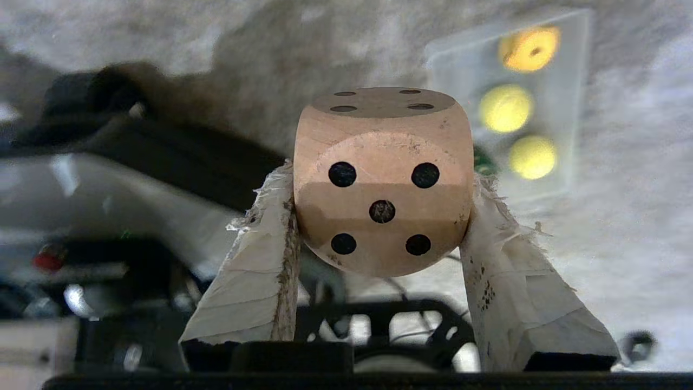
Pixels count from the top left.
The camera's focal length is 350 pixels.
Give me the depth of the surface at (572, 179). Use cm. 58.3 cm.
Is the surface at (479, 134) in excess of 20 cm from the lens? Yep
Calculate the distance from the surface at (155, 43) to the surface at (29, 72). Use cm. The distance is about 19.4 cm.
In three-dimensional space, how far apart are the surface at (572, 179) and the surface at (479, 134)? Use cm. I get 19.4 cm.
